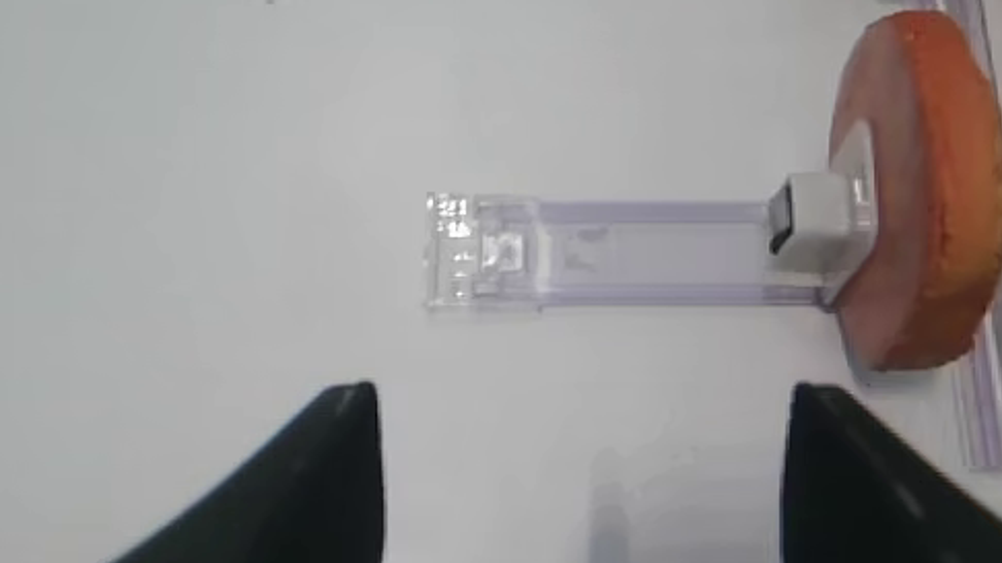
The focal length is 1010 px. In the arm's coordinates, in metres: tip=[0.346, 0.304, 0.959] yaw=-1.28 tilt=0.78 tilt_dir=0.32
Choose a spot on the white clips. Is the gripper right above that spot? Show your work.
White clips: pixel (819, 213)
Where the gripper would land: (596, 545)
Error right in the picture: about 0.062 m
Error up in the picture: about 0.081 m
Picture right, in the arm's axes = (cos(yaw), sin(yaw)) = (cos(-1.28), sin(-1.28)) = (0.287, -0.958)
Picture up, in the arm's axes = (-sin(yaw), cos(yaw)) = (0.958, 0.287)
Move = error right * picture right + error up * picture up = 0.062 * (0.287, -0.958) + 0.081 * (0.958, 0.287) = (0.095, -0.036) m
New position = tip + move = (0.346, 0.304) + (0.095, -0.036) = (0.441, 0.268) m
Length of the move = sqrt(0.095^2 + (-0.036)^2) = 0.102 m
Lined up (within 0.02 m)? 0.102 >= 0.02, so no
